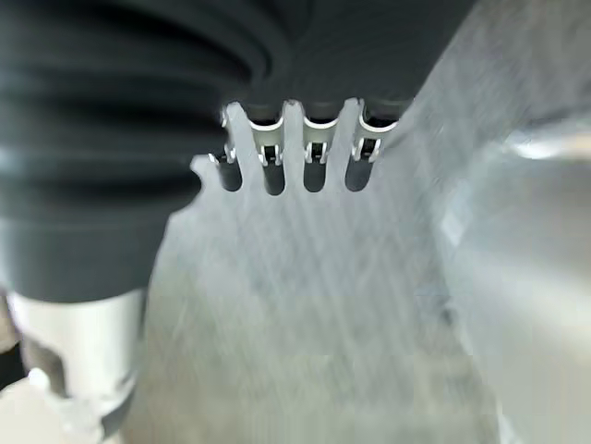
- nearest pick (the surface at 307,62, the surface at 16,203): the surface at 16,203
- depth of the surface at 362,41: 8 cm
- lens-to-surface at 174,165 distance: 6 cm
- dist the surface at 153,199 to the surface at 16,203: 2 cm
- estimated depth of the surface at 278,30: 6 cm
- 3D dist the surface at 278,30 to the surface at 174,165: 4 cm
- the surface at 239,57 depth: 6 cm
